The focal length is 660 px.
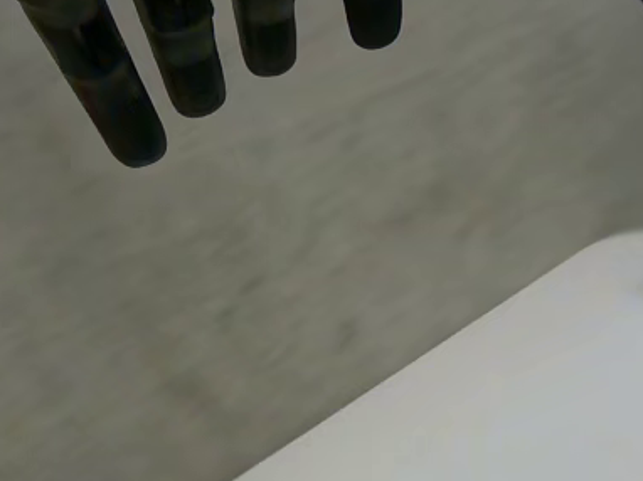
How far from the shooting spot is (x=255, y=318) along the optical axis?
0.689 metres

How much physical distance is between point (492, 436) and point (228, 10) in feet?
1.603

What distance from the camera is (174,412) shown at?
0.645 meters

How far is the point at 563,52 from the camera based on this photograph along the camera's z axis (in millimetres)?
923

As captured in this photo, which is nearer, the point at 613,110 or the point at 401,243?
the point at 401,243

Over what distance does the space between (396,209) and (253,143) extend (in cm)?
18.4

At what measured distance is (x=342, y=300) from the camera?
73.6 centimetres

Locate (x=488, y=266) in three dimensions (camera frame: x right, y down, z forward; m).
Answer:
(0.215, 0.033, 0.834)

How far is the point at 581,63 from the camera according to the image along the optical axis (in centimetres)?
94.0

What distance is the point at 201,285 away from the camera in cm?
66.8

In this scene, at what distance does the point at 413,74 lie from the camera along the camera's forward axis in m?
0.804

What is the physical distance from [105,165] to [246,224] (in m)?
0.143

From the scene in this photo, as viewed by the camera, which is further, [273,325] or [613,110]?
[613,110]

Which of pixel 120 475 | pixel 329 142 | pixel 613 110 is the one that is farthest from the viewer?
pixel 613 110

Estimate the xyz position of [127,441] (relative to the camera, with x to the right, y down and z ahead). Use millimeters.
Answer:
(-181, 188, 623)

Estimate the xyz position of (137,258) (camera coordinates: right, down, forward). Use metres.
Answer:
(-0.171, 0.018, 0.643)

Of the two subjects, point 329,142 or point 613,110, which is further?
point 613,110

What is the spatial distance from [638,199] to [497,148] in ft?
0.954

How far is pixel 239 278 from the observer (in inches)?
27.02

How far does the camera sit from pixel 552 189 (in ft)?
2.937

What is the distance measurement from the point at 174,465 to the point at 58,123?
1.089 ft

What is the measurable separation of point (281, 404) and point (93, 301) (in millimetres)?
213

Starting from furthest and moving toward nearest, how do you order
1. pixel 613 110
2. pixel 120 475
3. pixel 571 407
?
pixel 613 110 > pixel 120 475 > pixel 571 407
